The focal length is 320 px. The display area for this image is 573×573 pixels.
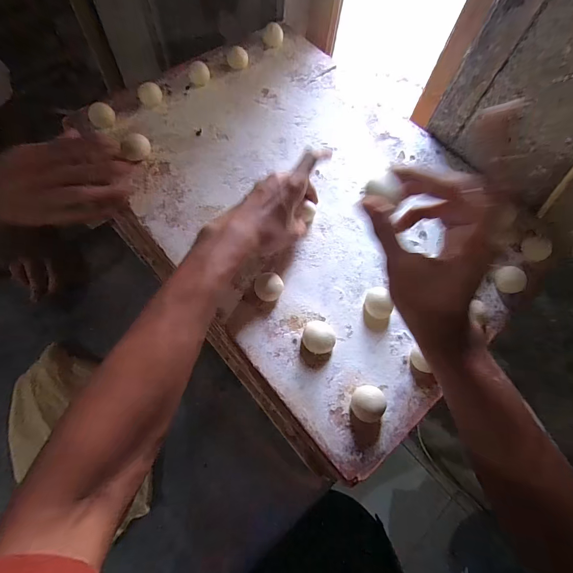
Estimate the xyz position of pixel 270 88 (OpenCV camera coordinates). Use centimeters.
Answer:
(-2.5, -31.8, 52.0)

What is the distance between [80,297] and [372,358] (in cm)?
57.3

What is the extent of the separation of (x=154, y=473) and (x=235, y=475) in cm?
12.7

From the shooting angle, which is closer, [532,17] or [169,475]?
[532,17]

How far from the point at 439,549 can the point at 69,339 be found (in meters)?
1.314

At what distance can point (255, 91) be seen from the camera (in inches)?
20.14

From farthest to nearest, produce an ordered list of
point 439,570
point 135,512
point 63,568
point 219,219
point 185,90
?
point 439,570 > point 185,90 > point 135,512 > point 219,219 > point 63,568

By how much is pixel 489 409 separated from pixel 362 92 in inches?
19.70

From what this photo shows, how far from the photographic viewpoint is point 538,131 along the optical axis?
39.9 centimetres

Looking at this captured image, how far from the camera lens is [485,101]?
0.423m

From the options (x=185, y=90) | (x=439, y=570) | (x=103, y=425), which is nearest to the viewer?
(x=103, y=425)

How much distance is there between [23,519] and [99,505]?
0.039m

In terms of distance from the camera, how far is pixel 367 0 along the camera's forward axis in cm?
55.6

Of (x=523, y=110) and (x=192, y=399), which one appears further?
(x=192, y=399)

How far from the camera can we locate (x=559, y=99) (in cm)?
36.6

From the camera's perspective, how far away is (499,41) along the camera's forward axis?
38.4cm

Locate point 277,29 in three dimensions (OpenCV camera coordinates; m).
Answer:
(-0.016, -0.439, 0.553)

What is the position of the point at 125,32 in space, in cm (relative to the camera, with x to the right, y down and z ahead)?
(-63.2, -99.9, 127.4)

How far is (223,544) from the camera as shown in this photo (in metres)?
0.477

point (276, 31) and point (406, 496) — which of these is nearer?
point (276, 31)

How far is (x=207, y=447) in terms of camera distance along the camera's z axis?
51.8 centimetres

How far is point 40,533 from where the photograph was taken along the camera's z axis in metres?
0.184

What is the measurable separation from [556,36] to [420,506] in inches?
53.29
